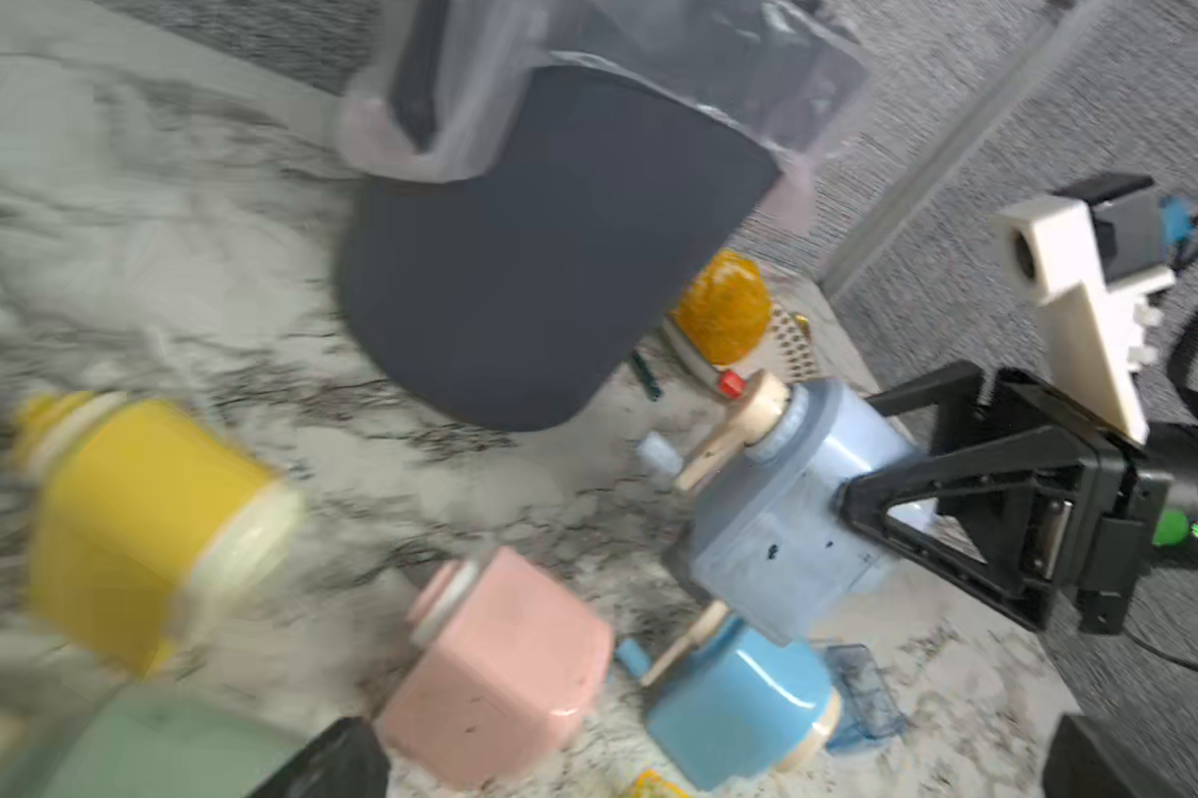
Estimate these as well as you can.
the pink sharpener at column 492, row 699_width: 7.5 cm
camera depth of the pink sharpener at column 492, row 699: 24.5 cm
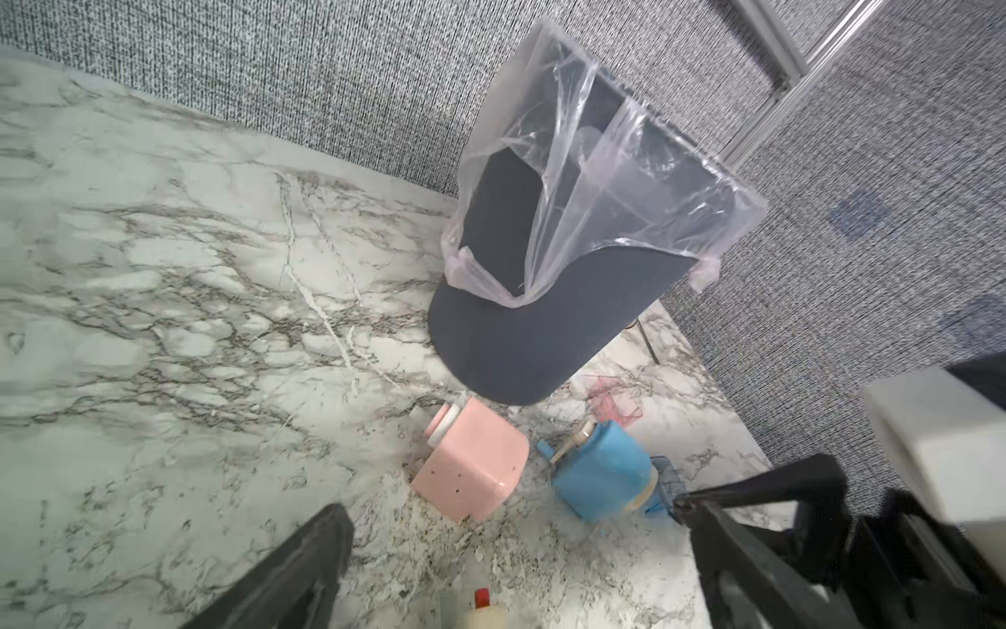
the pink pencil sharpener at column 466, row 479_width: 7.3 cm
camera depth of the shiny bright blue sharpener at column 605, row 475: 31.4 cm
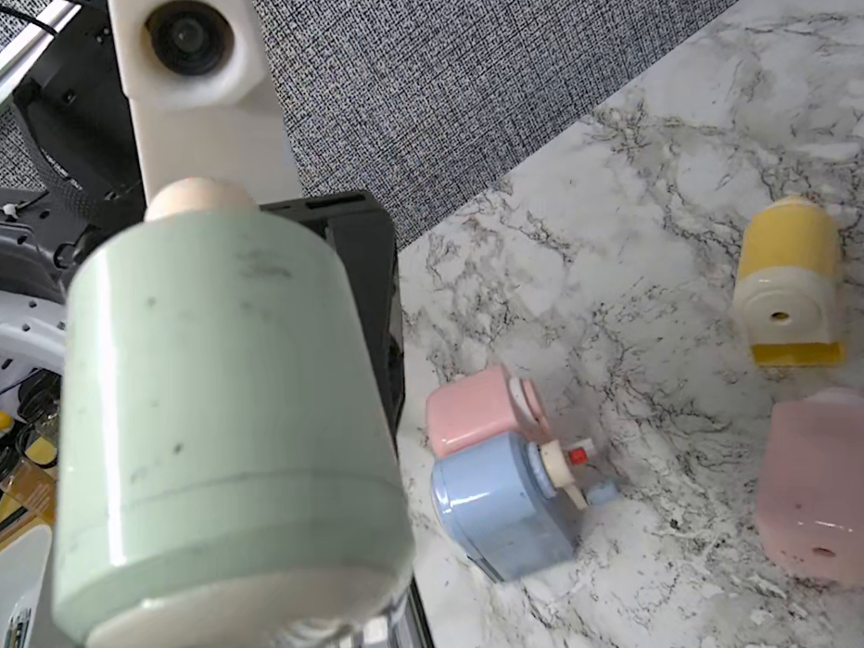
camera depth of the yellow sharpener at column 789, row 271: 34.4 cm
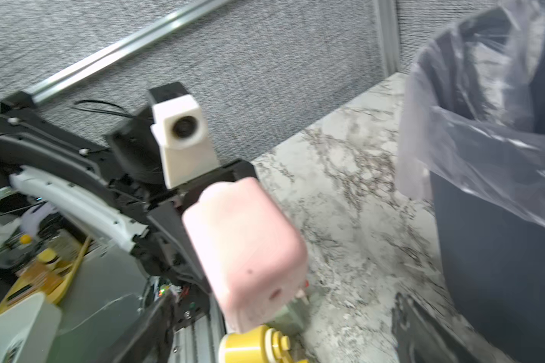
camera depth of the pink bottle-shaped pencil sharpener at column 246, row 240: 13.5 cm
